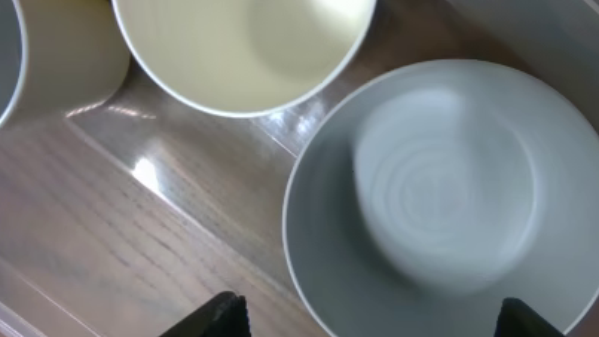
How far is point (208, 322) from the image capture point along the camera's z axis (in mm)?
80

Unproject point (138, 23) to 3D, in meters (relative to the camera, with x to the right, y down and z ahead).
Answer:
(-0.045, -0.041, 0.143)

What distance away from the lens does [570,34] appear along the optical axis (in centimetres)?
19.9

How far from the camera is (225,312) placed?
0.283ft

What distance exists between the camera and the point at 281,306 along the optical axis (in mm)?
247

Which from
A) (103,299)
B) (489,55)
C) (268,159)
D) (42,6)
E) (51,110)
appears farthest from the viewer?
(103,299)

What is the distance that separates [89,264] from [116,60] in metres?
0.109

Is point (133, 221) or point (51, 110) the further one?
point (133, 221)

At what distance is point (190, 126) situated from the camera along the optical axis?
0.776ft

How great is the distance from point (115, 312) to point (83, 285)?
2.1cm

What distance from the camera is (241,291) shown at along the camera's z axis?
0.818 feet

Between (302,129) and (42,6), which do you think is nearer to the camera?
(42,6)

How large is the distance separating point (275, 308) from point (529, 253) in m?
0.126

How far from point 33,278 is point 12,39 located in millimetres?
119

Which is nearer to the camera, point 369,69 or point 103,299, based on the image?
point 369,69

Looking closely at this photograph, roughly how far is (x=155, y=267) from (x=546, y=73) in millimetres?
210

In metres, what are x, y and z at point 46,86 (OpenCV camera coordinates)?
(-0.079, -0.026, 0.163)

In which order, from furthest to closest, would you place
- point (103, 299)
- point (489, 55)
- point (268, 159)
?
1. point (103, 299)
2. point (268, 159)
3. point (489, 55)

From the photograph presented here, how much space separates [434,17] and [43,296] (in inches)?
9.43

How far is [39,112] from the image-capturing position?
0.561 feet

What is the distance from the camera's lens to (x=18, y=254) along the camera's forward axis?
0.871 feet

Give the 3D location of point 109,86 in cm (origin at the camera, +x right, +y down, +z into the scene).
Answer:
(-8.1, -3.5, 22.0)

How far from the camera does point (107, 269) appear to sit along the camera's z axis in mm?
259
